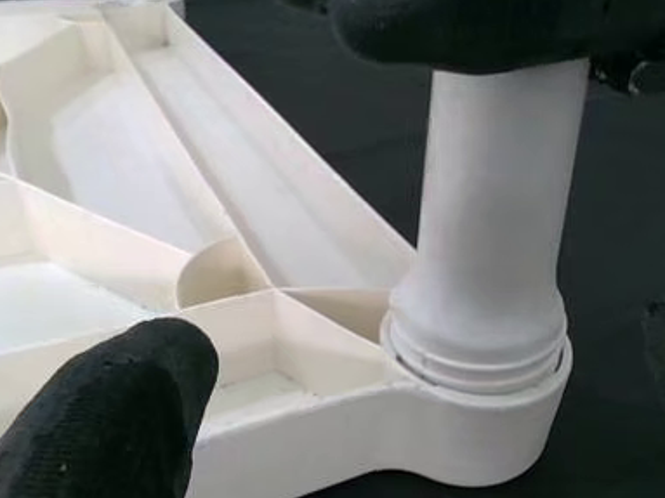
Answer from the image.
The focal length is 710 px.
which nearer the spot at x=315, y=420 vs the spot at x=103, y=344:
spot at x=103, y=344
point-to-point distance the spot at x=103, y=344–the spot at x=525, y=136 (metres):
0.101
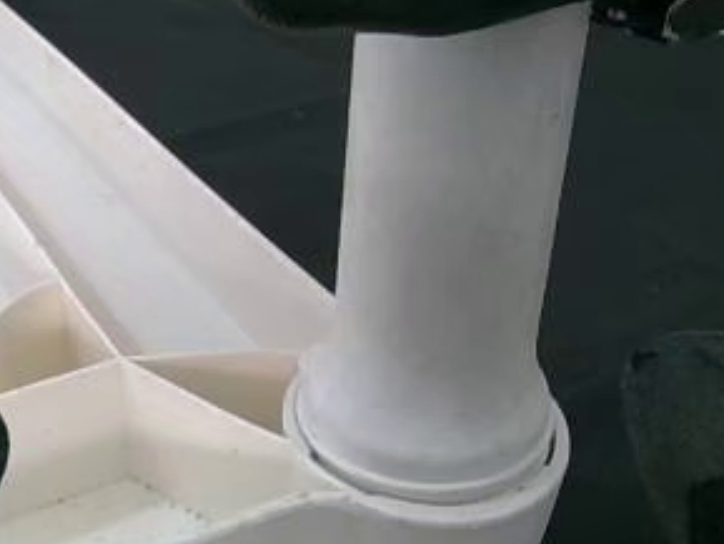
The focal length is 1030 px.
which nearer the spot at x=447, y=201 vs the spot at x=179, y=279:
spot at x=447, y=201
point-to-point distance the spot at x=682, y=309–the spot at x=424, y=272 (metres):
0.164
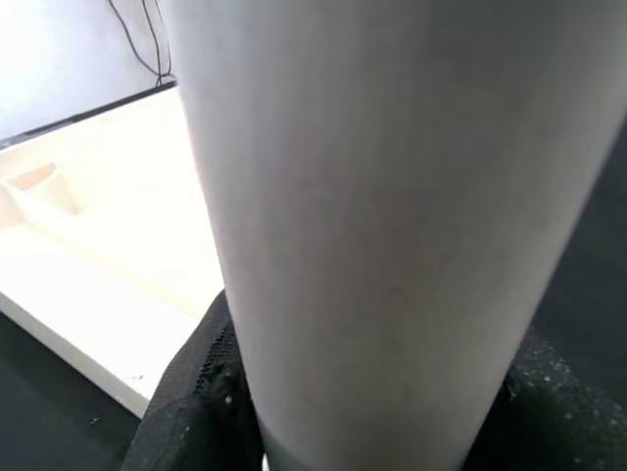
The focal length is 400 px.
point-to-point distance the spot at x=217, y=149–the spot at x=427, y=235 (metres):
0.027
